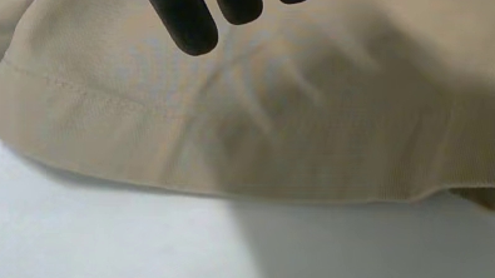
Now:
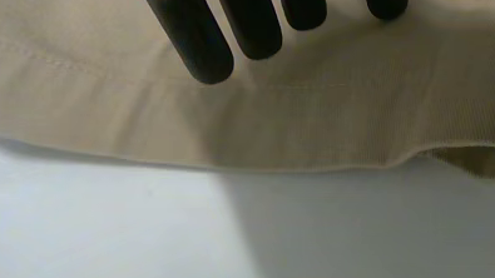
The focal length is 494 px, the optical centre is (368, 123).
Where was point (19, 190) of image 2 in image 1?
[73, 218]
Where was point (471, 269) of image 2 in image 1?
out of view
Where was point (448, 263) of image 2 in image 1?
out of view
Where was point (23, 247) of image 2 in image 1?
[79, 269]
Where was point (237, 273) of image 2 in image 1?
out of view
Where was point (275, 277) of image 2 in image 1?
out of view
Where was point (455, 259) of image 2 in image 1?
out of view
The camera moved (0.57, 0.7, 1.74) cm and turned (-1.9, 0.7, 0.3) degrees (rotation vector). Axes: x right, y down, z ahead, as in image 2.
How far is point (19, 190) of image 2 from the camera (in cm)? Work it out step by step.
In image 1: (73, 218)
Lens distortion: small
Corrected for the turn = (73, 218) rotated by (1.9, -0.7, -0.3) degrees = (67, 203)
Parallax in x = 67 - 19 = 48 px
Pixels from centre = 67 - 368 = -301 px
Depth = (focal length × move right - pixels from centre × move ahead) / parallax = (494 × 0.57 - (-301) × 1.74) / 48 = (281.58 - (-523.74)) / 48 = 805.32 / 48 = 16.8 cm
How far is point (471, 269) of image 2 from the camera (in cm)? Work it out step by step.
In image 1: out of view, so can't triangulate
Depth ≈ 12.3 cm
